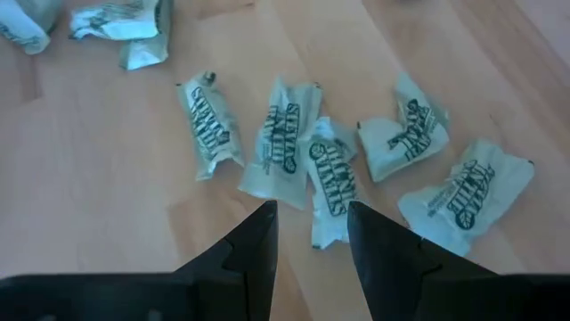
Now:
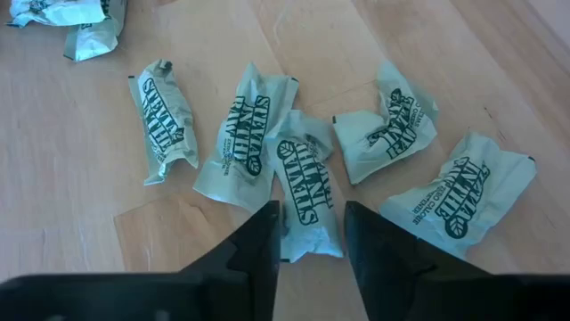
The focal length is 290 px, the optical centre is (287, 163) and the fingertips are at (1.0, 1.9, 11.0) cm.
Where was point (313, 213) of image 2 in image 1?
[341, 206]
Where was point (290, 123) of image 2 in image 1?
[320, 129]
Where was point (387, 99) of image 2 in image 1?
[405, 108]
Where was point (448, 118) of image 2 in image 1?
[459, 124]
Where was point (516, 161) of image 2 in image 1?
[517, 164]
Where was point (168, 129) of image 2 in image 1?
[215, 132]
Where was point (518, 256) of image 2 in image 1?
[519, 246]
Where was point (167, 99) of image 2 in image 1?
[215, 106]
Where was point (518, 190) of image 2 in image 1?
[519, 189]
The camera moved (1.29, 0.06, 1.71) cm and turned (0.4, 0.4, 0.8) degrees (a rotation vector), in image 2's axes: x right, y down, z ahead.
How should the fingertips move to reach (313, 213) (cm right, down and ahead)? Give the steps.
Same point in image 1: (341, 206)
Lens distortion: small
Corrected for the turn = (341, 206) rotated by (-0.4, -0.4, -0.8) degrees = (340, 207)
Disparity in x = 340 - 313 = 27 px
Pixels from centre = 340 - 287 = 53 px
Depth = (focal length * move right - pixels from centre * move ahead) / disparity = (290 * 1.29 - 53 * 1.71) / 27 = (374.1 - 90.63) / 27 = 283.47 / 27 = 10.5 cm
Right of the camera = (x - centre x) * depth / focal length = (313 - 287) * 10.5 / 290 = 0.9 cm
Down from the camera = (y - centre y) * depth / focal length = (213 - 163) * 10.5 / 290 = 1.8 cm
From the fingertips = (right, down, depth) - fingertips = (0.9, 1.8, 10.5) - (1.0, 1.9, 11.0) = (-0.1, -0.1, -0.5) cm
Would closing now pinch that exact spot? yes
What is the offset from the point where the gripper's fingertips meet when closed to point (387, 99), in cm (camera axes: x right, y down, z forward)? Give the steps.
Same point in image 1: (405, 108)
Lens distortion: small
Corrected for the turn = (405, 108) rotated by (-0.4, -0.4, -0.8) degrees = (402, 109)
Disparity in x = 402 - 387 = 15 px
Pixels from centre = 402 - 287 = 115 px
Depth = (focal length * move right - pixels from centre * move ahead) / disparity = (290 * 1.29 - 115 * 1.71) / 15 = (374.1 - 196.65) / 15 = 177.45 / 15 = 11.8 cm
Right of the camera = (x - centre x) * depth / focal length = (387 - 287) * 11.8 / 290 = 4.1 cm
Down from the camera = (y - centre y) * depth / focal length = (99 - 163) * 11.8 / 290 = -2.6 cm
From the fingertips = (right, down, depth) - fingertips = (4.1, -2.6, 11.8) - (1.0, 1.9, 11.0) = (3.1, -4.5, 0.8) cm
Would closing now pinch that exact spot? no
